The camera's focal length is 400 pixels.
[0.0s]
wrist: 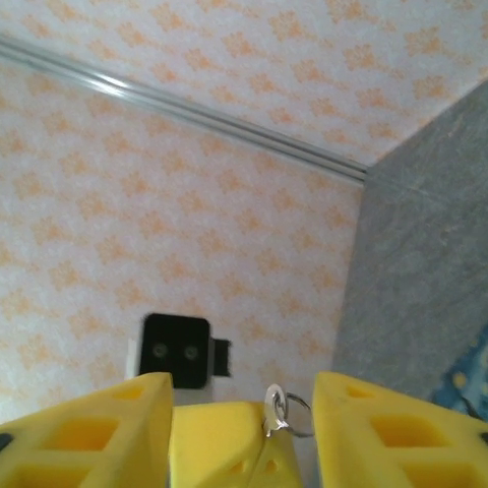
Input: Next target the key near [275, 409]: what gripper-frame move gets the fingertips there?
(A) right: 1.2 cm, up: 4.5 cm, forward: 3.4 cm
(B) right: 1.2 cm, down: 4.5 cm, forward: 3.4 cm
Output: B
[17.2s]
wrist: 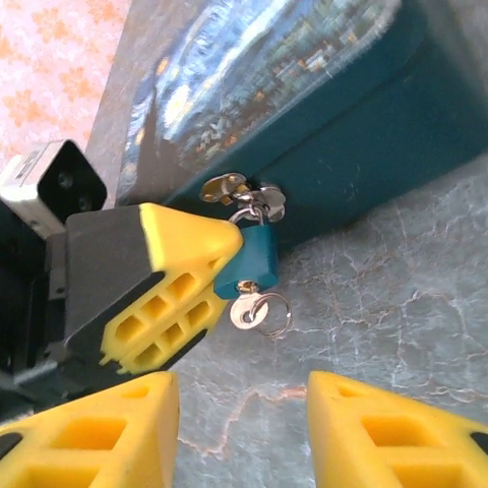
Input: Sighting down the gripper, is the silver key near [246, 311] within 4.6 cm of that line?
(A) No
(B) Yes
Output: A
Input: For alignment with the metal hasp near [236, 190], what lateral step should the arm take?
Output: Left: 0.3 cm
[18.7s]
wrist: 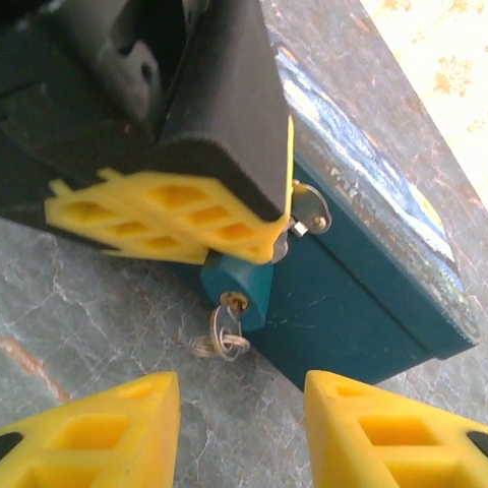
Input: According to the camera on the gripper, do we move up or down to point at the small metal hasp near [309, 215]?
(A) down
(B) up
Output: B
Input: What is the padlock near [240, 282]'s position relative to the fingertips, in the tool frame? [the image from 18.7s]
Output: Left: 0.1 cm, up: 1.6 cm, forward: 2.2 cm
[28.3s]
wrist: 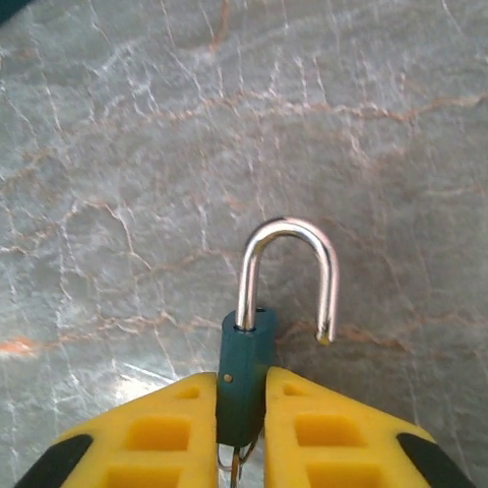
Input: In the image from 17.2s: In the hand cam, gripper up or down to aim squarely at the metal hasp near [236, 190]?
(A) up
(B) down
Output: A
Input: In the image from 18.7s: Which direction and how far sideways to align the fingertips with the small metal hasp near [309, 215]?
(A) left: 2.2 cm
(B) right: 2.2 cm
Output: B
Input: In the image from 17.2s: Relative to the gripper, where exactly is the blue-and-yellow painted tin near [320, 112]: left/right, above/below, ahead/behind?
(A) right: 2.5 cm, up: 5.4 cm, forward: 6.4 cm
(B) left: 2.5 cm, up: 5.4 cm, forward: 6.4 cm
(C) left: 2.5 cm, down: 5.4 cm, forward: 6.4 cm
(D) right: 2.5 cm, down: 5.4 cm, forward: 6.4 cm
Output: A
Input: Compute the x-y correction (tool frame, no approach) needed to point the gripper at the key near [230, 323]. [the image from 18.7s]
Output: Left: 0.4 cm, up: 0.3 cm
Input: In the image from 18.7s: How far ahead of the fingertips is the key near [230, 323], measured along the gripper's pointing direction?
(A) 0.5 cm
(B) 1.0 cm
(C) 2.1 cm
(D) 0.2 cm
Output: C
